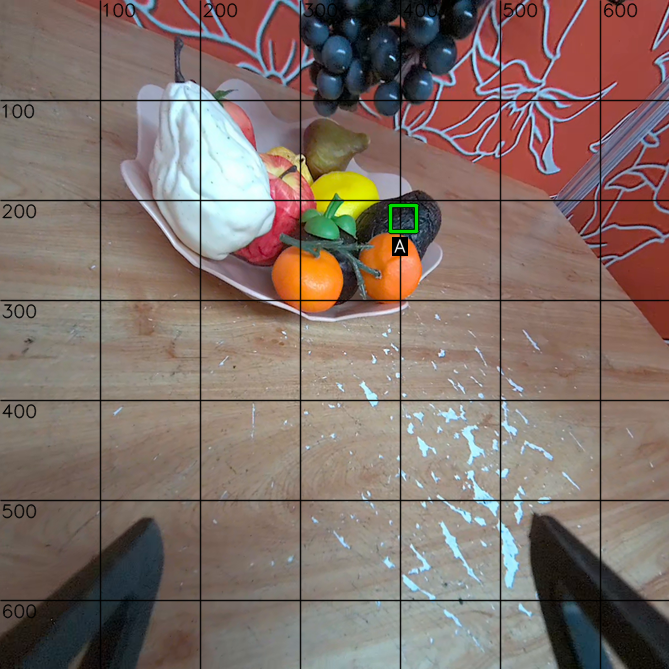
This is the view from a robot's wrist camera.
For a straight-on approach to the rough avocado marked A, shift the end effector 4.6 centimetres right and 2.8 centimetres up.
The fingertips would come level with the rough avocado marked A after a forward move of 21.8 centimetres.
